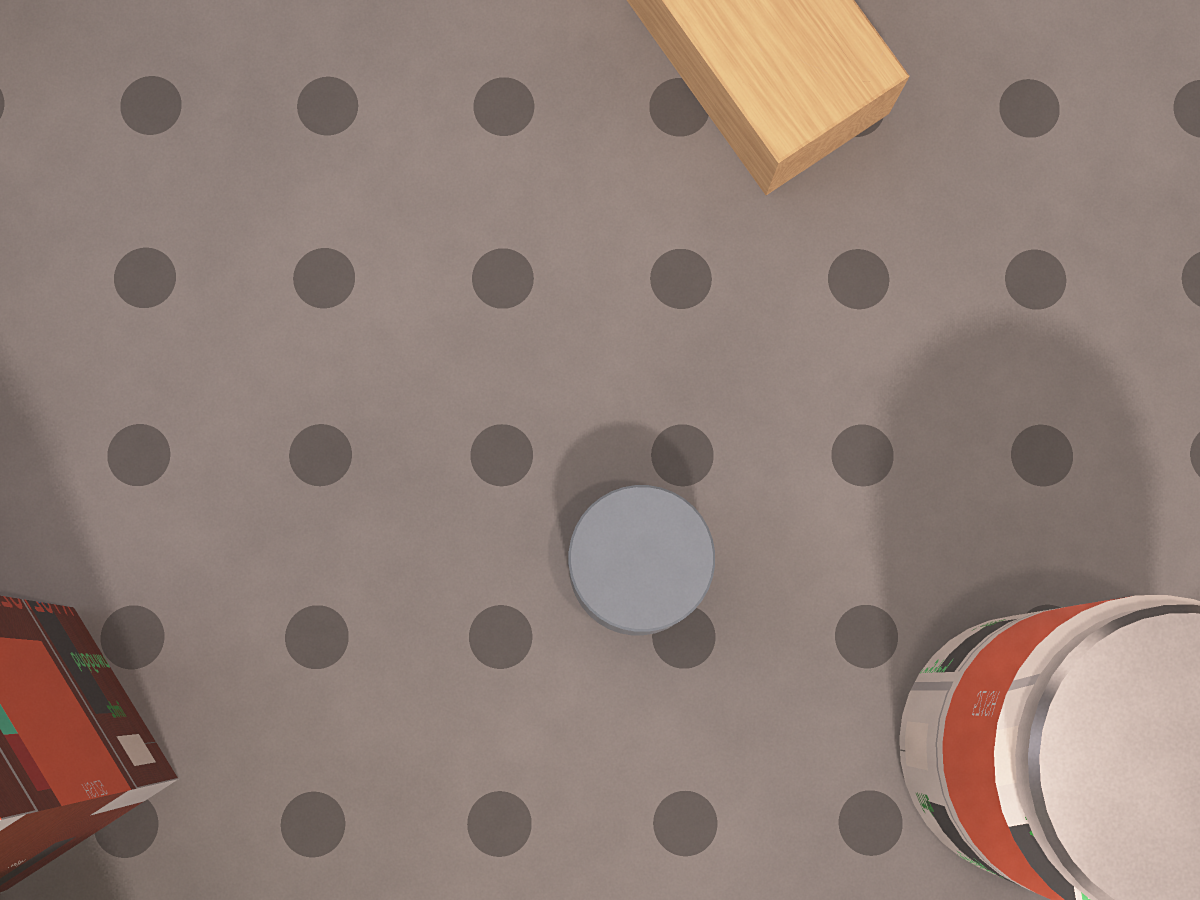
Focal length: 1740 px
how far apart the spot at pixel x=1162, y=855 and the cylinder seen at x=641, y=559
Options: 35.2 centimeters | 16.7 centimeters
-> 16.7 centimeters
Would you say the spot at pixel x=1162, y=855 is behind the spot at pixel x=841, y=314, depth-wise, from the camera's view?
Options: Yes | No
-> No
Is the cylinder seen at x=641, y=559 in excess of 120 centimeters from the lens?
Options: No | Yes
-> No
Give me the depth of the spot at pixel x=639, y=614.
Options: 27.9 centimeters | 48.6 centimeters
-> 48.6 centimeters
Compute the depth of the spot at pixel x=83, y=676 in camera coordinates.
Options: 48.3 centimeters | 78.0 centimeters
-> 48.3 centimeters
